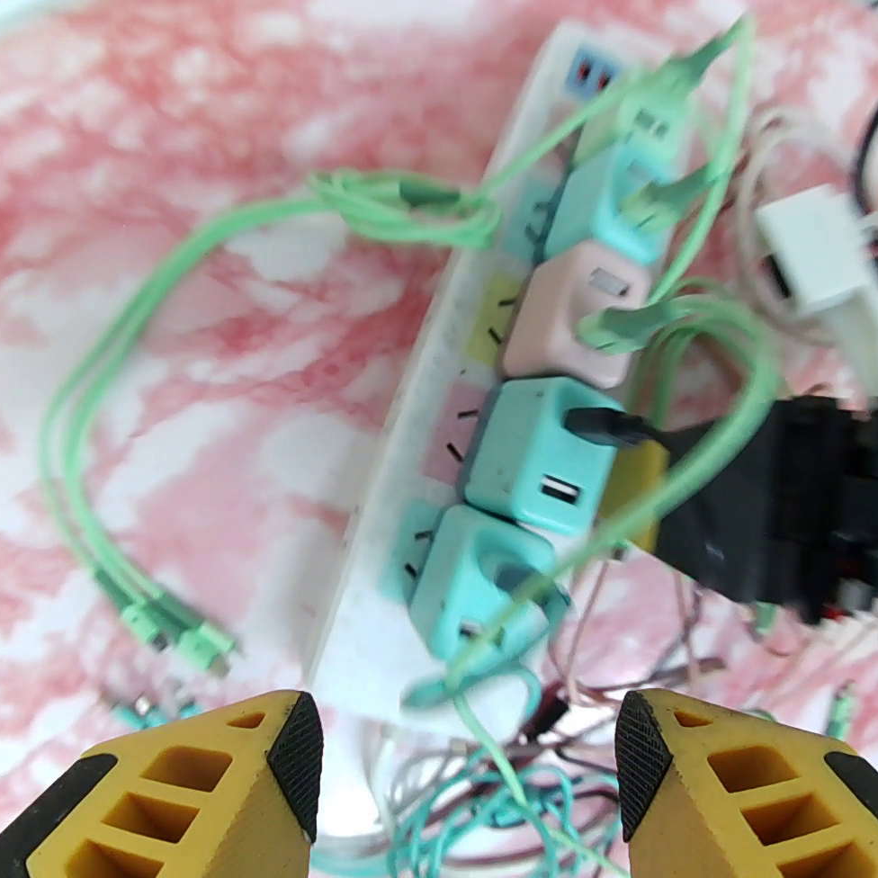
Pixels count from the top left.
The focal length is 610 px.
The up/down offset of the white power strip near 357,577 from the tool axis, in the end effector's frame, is 2 inches down.
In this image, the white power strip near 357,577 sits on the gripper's left.
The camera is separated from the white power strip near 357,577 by 7 inches.
